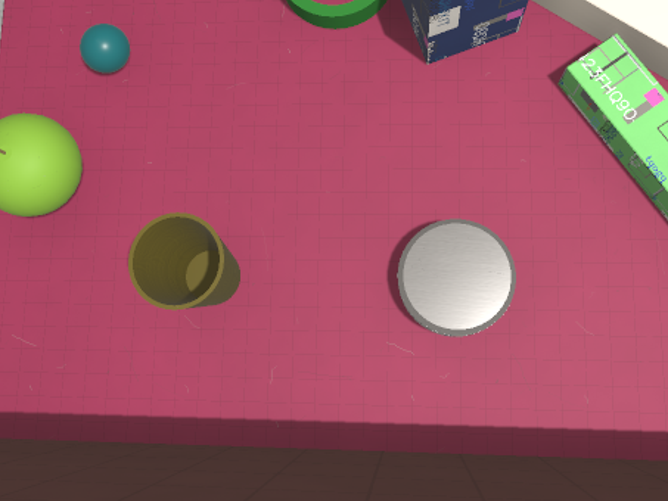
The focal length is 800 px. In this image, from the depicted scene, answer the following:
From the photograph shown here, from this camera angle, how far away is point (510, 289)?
0.571 m

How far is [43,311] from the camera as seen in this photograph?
2.093ft

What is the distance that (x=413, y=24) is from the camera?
0.628 metres

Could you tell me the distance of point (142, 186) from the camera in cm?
64.4

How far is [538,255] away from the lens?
0.607m

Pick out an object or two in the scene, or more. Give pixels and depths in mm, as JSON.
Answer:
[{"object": "can", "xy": [456, 277], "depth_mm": 575}]

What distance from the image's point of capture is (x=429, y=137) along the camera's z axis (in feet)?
2.058

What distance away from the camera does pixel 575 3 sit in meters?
0.597

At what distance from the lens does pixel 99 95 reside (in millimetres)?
659
